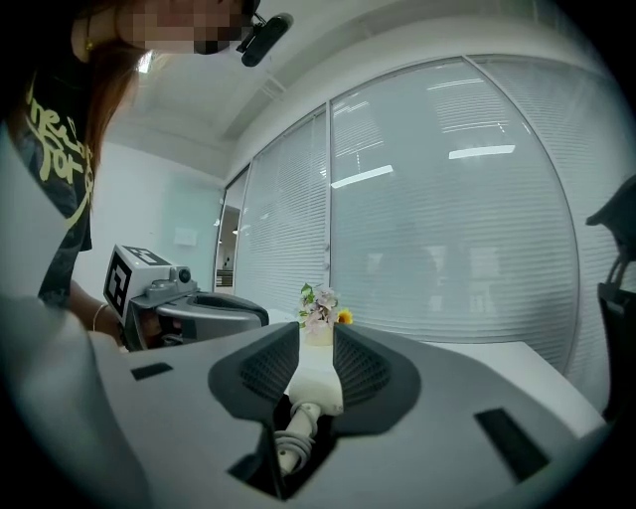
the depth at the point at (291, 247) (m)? 0.914 m
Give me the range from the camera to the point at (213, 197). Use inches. 76.3 in
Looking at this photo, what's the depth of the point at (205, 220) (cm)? 181.9 cm
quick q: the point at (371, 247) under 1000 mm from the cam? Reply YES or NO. YES
